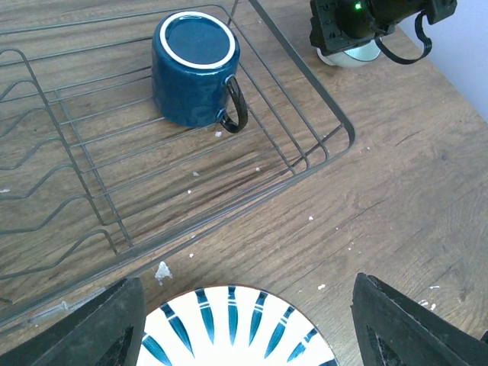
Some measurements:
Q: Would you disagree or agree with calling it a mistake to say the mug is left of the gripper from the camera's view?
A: disagree
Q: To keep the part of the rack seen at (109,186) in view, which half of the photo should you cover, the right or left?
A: right
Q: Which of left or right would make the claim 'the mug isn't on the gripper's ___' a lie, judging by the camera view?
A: left
